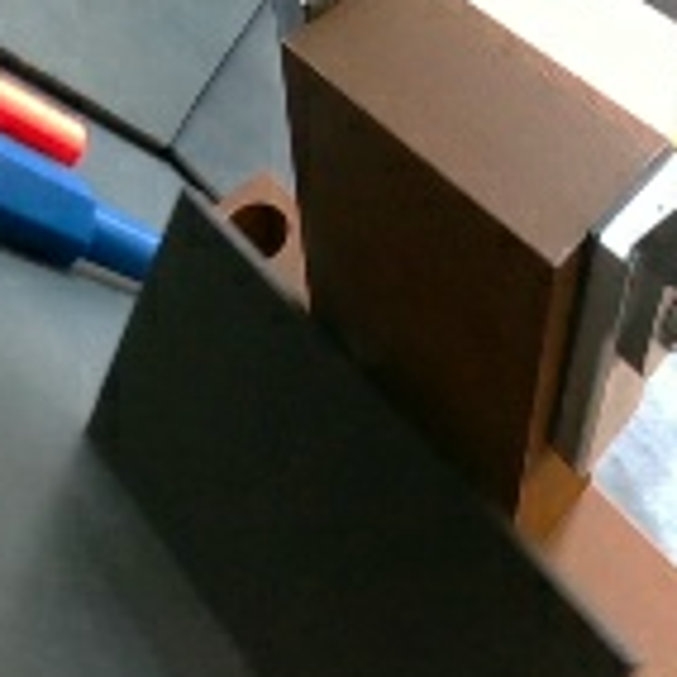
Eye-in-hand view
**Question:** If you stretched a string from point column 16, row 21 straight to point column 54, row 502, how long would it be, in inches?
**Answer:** about 13.2 in

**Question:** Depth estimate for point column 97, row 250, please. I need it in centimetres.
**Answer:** about 25.6 cm

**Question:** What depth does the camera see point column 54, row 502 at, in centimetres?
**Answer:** about 14.9 cm

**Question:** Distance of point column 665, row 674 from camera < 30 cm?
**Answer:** yes

